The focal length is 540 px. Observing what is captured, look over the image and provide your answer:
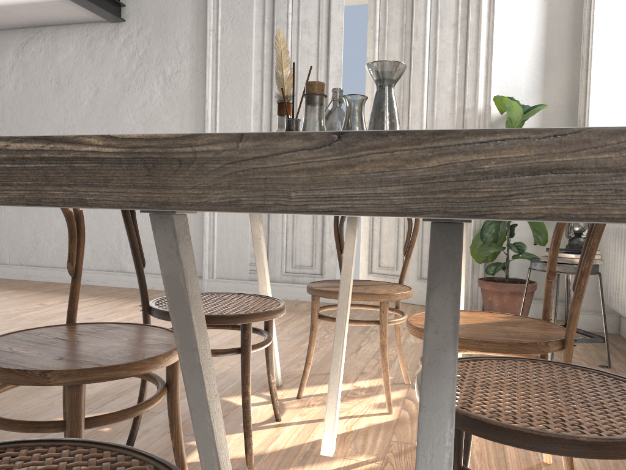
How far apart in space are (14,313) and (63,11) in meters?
2.73

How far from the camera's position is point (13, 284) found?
5.09 metres

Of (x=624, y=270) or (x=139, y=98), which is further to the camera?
(x=139, y=98)

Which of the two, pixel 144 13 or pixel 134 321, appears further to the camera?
pixel 144 13

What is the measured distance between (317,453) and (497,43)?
3.51m

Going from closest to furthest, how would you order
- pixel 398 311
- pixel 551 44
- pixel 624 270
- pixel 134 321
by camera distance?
pixel 398 311 < pixel 624 270 < pixel 134 321 < pixel 551 44

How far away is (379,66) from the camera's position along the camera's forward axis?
1463mm

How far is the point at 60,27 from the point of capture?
17.0 feet

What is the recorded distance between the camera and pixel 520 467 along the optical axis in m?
1.63

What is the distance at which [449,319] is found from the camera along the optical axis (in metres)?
0.59

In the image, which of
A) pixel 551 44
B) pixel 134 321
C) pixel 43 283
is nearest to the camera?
pixel 134 321

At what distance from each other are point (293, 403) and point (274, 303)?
55 cm

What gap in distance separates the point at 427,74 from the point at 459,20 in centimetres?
47

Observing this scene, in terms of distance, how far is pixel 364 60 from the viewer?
1689 inches

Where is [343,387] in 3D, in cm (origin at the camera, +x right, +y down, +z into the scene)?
(13, 64, 234)

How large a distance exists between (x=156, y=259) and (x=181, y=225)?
4430 millimetres

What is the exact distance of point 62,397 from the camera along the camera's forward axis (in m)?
2.12

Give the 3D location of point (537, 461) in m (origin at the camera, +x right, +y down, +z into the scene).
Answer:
(0.69, 0.69, 1.68)

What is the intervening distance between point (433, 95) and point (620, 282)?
6.95ft

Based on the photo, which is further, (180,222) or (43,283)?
(43,283)

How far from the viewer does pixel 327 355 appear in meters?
2.86

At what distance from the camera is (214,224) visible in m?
4.81

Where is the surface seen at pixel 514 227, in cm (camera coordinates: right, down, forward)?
(143, -9, 384)
